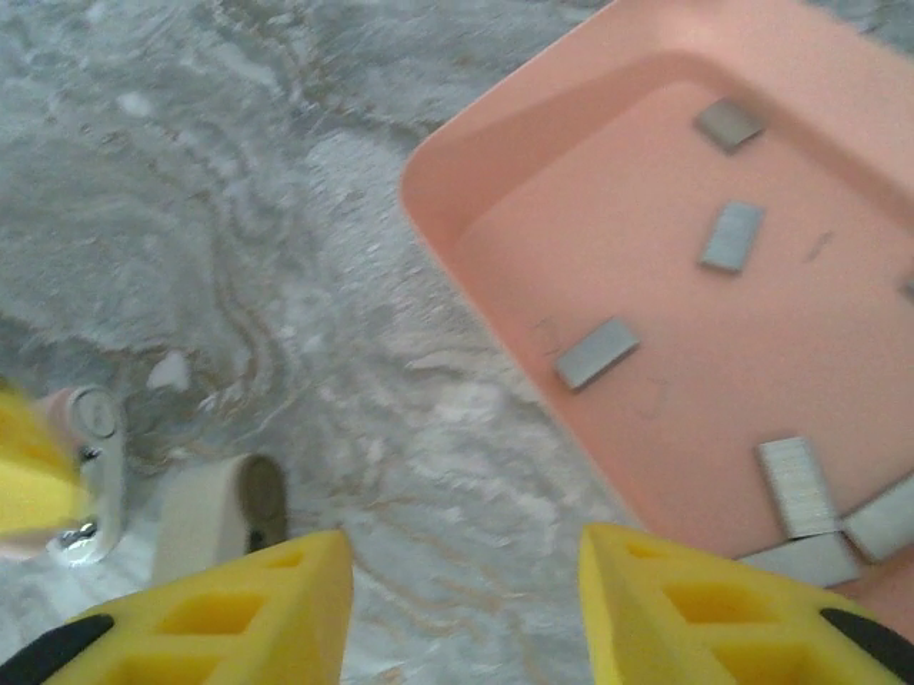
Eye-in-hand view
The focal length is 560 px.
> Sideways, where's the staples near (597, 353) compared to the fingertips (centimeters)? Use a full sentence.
The lateral move that lines the hand up with the staples near (597, 353) is 4.4 cm to the right.
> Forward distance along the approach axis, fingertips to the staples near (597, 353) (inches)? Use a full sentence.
The approach depth from the fingertips to the staples near (597, 353) is about 3.6 in.
